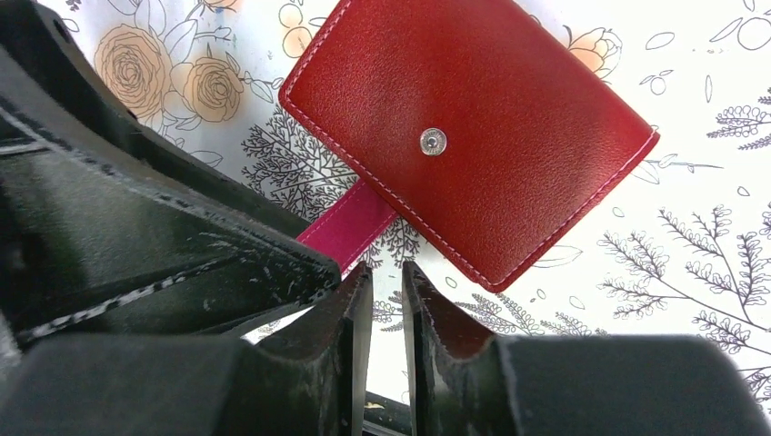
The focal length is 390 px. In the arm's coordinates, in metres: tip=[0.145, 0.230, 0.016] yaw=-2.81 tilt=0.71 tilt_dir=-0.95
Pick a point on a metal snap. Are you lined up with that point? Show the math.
Metal snap: pixel (432, 138)
Going straight down, the gripper lands at: (394, 261)
Offset right in the image ≈ 0.018 m
Offset up in the image ≈ 0.049 m
Image right, in the arm's axes = (cos(yaw), sin(yaw)) = (cos(-2.81), sin(-2.81)) = (-0.946, -0.326)
Image up, in the arm's axes = (-sin(yaw), cos(yaw)) = (0.326, -0.946)
Move = offset right · image right + offset up · image up = 0.018 · (-0.946, -0.326) + 0.049 · (0.326, -0.946) = (-0.001, -0.052) m
New position = tip + move = (0.145, 0.230) + (-0.001, -0.052) = (0.144, 0.178) m
Distance to move = √((-0.001)² + (-0.052)²) = 0.052 m
Lined up (within 0.02 m)? 0.052 ≥ 0.02, so no
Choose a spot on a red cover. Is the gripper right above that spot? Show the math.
Red cover: pixel (413, 65)
Going straight down, the gripper lands at: (394, 261)
Offset right in the image ≈ 0.012 m
Offset up in the image ≈ 0.071 m
Image right, in the arm's axes = (cos(yaw), sin(yaw)) = (cos(-2.81), sin(-2.81)) = (-0.946, -0.326)
Image up, in the arm's axes = (-sin(yaw), cos(yaw)) = (0.326, -0.946)
Move = offset right · image right + offset up · image up = 0.012 · (-0.946, -0.326) + 0.071 · (0.326, -0.946) = (0.012, -0.071) m
New position = tip + move = (0.145, 0.230) + (0.012, -0.071) = (0.157, 0.159) m
Distance to move = √(0.012² + (-0.071)²) = 0.072 m
Lined up (within 0.02 m)? 0.072 ≥ 0.02, so no
